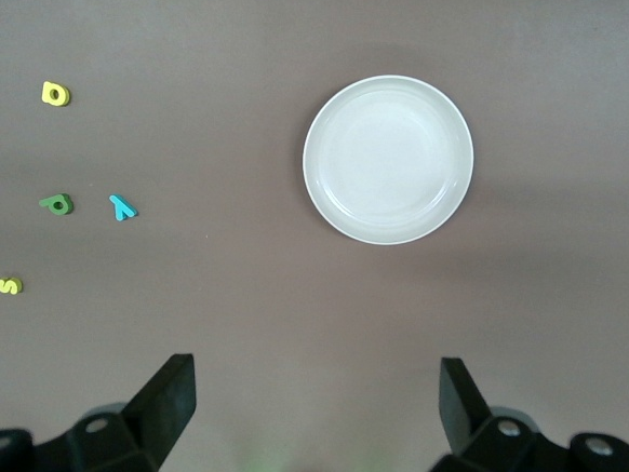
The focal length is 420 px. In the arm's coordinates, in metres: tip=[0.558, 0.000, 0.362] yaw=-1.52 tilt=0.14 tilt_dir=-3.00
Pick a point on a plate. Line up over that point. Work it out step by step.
Plate: pixel (387, 156)
Where the gripper would land: (332, 189)
Offset right in the picture ≈ 0.066 m
Offset up in the picture ≈ 0.039 m
Picture right, in the arm's axes = (cos(yaw), sin(yaw)) = (cos(-1.52), sin(-1.52)) = (0.051, -0.999)
Picture up, in the arm's axes = (-sin(yaw), cos(yaw)) = (0.999, 0.051)
Move = offset right * picture right + offset up * picture up = 0.066 * (0.051, -0.999) + 0.039 * (0.999, 0.051) = (0.042, -0.064) m
New position = tip + move = (0.558, 0.000) + (0.042, -0.064) = (0.600, -0.064) m
Length of the move = sqrt(0.042^2 + (-0.064)^2) = 0.077 m
Lined up before moving (within 0.02 m)? 0.077 >= 0.02, so no
